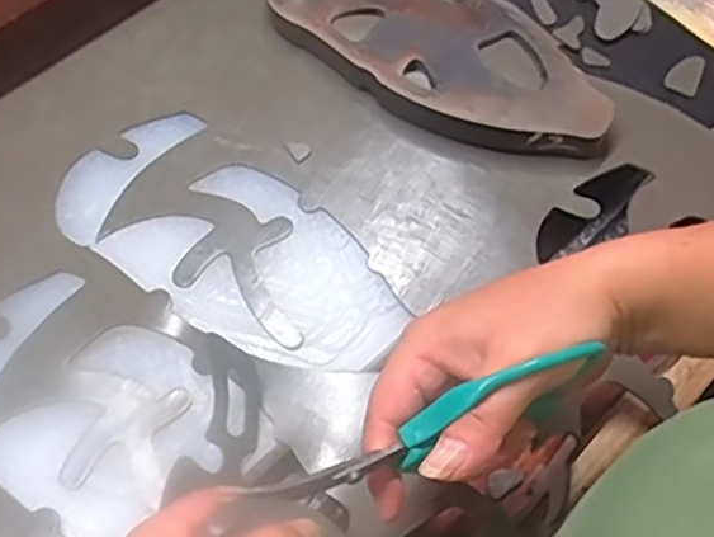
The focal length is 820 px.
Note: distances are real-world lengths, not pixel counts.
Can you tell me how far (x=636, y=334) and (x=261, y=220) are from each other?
0.788ft

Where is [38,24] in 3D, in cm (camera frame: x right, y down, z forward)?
(-20.7, -15.8, 54.6)

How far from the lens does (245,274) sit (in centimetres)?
48.0

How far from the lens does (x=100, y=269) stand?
0.47 m

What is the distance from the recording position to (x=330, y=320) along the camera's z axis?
46.9 cm

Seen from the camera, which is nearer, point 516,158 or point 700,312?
point 700,312

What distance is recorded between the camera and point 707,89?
0.61 metres

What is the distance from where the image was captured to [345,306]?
47.4cm

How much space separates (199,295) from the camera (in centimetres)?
47.1

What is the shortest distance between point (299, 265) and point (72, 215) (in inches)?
5.40

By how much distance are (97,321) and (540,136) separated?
0.28m

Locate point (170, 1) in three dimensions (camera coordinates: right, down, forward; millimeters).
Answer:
(-130, -186, 585)

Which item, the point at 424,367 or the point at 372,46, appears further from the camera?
the point at 372,46

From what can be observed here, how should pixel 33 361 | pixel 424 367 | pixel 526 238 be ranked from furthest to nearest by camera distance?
pixel 526 238 > pixel 33 361 > pixel 424 367

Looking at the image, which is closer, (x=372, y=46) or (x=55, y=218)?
(x=55, y=218)

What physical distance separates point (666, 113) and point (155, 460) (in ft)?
1.29

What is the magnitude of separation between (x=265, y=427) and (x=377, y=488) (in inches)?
4.75

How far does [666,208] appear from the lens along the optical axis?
0.50m

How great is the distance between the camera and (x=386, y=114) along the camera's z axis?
538mm

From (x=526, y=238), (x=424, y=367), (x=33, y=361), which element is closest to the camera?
(x=424, y=367)

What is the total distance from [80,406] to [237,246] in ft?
0.41

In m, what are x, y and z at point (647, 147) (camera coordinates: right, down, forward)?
(0.186, -0.077, 0.524)

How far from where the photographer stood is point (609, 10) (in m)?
0.64
